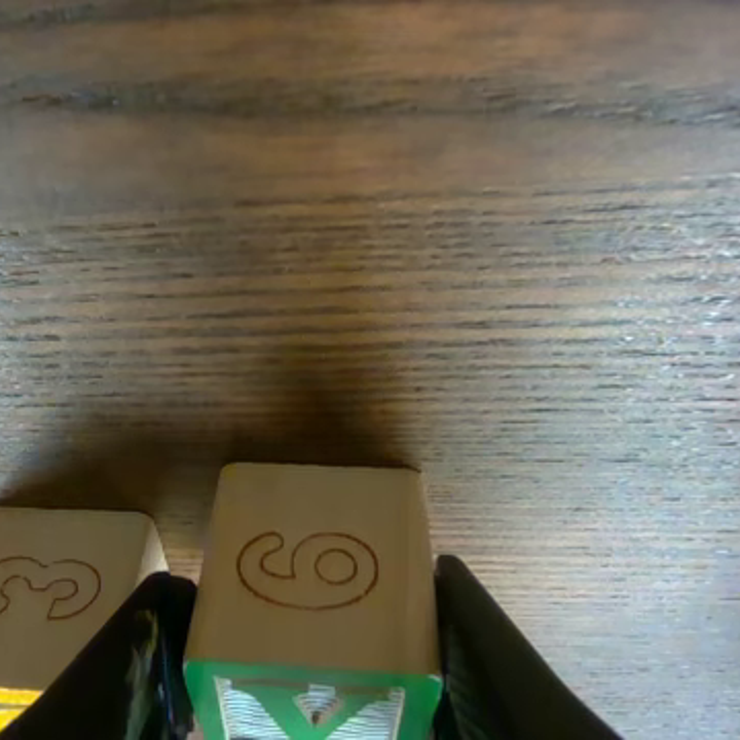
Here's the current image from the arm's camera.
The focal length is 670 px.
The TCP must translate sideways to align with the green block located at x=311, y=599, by 4 mm right.
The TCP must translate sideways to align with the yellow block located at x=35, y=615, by 35 mm left.
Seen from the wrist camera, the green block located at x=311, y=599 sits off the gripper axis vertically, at 14 mm up.
